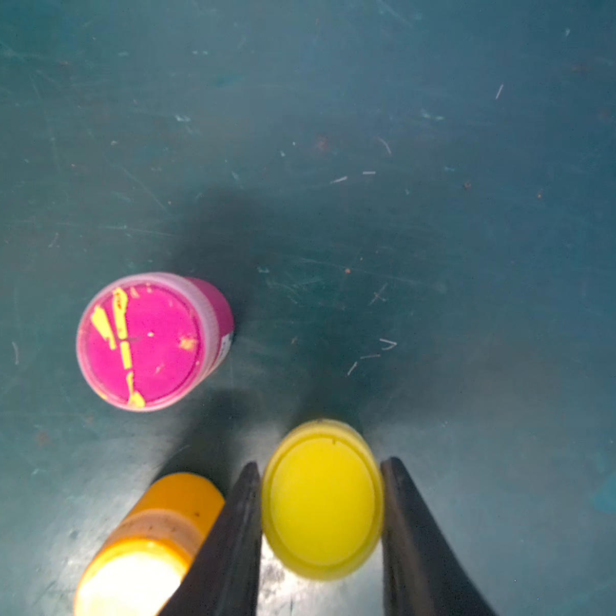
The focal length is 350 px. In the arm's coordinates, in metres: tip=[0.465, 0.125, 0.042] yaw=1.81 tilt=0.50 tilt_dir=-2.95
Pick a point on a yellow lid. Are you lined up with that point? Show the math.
Yellow lid: at (321, 499)
Going straight down, the gripper lands at: (317, 486)
Gap right in the picture ≈ 0.000 m
Gap up in the picture ≈ 0.000 m
Picture right, in the arm's axes = (cos(yaw), sin(yaw)) = (cos(1.81), sin(1.81)) = (-0.237, 0.972)
Picture up, in the arm's axes = (-sin(yaw), cos(yaw)) = (-0.972, -0.237)
Move = gap right · picture right + gap up · picture up = 0.000 · (-0.237, 0.972) + 0.000 · (-0.972, -0.237) = (0.000, 0.000) m
Goal = tip + move = (0.465, 0.125) + (0.000, 0.000) = (0.465, 0.125) m
Length of the move = √(0.000² + 0.000²) = 0.000 m
Lined up (within 0.02 m)? 0.000 < 0.02, so yes
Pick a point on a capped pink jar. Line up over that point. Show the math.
Capped pink jar: at (147, 342)
Going straight down, the gripper lands at: (317, 486)
Gap right in the picture ≈ -0.045 m
Gap up in the picture ≈ 0.038 m
Picture right, in the arm's axes = (cos(yaw), sin(yaw)) = (cos(1.81), sin(1.81)) = (-0.237, 0.972)
Picture up, in the arm's axes = (-sin(yaw), cos(yaw)) = (-0.972, -0.237)
Move = gap right · picture right + gap up · picture up = -0.045 · (-0.237, 0.972) + 0.038 · (-0.972, -0.237) = (-0.026, -0.053) m
Goal = tip + move = (0.465, 0.125) + (-0.026, -0.053) = (0.439, 0.072) m
Length of the move = √((-0.026)² + (-0.053)²) = 0.059 m
Lined up before moving (within 0.02 m)? 0.059 ≥ 0.02, so no
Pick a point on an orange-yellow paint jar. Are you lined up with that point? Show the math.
Orange-yellow paint jar: at (154, 533)
Going straight down, the gripper lands at: (317, 486)
Gap right in the picture ≈ -0.045 m
Gap up in the picture ≈ -0.011 m
Picture right, in the arm's axes = (cos(yaw), sin(yaw)) = (cos(1.81), sin(1.81)) = (-0.237, 0.972)
Picture up, in the arm's axes = (-sin(yaw), cos(yaw)) = (-0.972, -0.237)
Move = gap right · picture right + gap up · picture up = -0.045 · (-0.237, 0.972) + (-0.011) · (-0.972, -0.237) = (0.021, -0.041) m
Goal = tip + move = (0.465, 0.125) + (0.021, -0.041) = (0.486, 0.084) m
Length of the move = √(0.021² + (-0.041)²) = 0.046 m
Lined up (within 0.02 m)? 0.046 ≥ 0.02, so no
